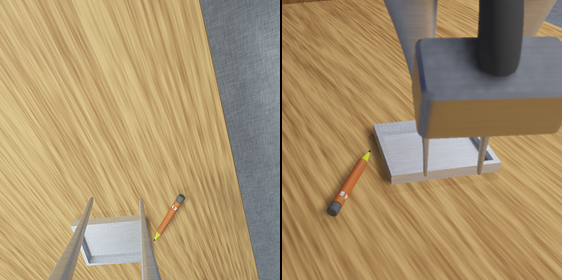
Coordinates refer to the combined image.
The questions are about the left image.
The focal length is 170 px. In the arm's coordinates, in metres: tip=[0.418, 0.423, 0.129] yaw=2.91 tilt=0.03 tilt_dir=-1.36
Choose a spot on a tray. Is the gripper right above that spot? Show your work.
Tray: at (111, 240)
Going straight down, the gripper lands at: (125, 137)
Error right in the picture ≈ -0.024 m
Error up in the picture ≈ -0.203 m
Picture right, in the arm's axes = (cos(yaw), sin(yaw)) = (cos(2.91), sin(2.91)) = (-0.973, 0.230)
Picture up, in the arm's axes = (-sin(yaw), cos(yaw)) = (-0.230, -0.973)
Move = error right * picture right + error up * picture up = -0.024 * (-0.973, 0.230) + (-0.203) * (-0.230, -0.973) = (0.070, 0.192) m
Goal = tip + move = (0.418, 0.423) + (0.070, 0.192) = (0.488, 0.615) m
Distance to move = sqrt(0.070^2 + 0.192^2) = 0.204 m
Lined up (within 0.02 m)? 0.204 >= 0.02, so no
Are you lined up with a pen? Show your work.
Pen: at (169, 215)
Going straight down, the gripper lands at: (125, 137)
Error right in the picture ≈ 0.073 m
Error up in the picture ≈ -0.130 m
Picture right, in the arm's axes = (cos(yaw), sin(yaw)) = (cos(2.91), sin(2.91)) = (-0.973, 0.230)
Picture up, in the arm's axes = (-sin(yaw), cos(yaw)) = (-0.230, -0.973)
Move = error right * picture right + error up * picture up = 0.073 * (-0.973, 0.230) + (-0.130) * (-0.230, -0.973) = (-0.041, 0.143) m
Goal = tip + move = (0.418, 0.423) + (-0.041, 0.143) = (0.377, 0.566) m
Distance to move = sqrt((-0.041)^2 + 0.143^2) = 0.149 m
Lined up (within 0.02 m)? 0.149 >= 0.02, so no
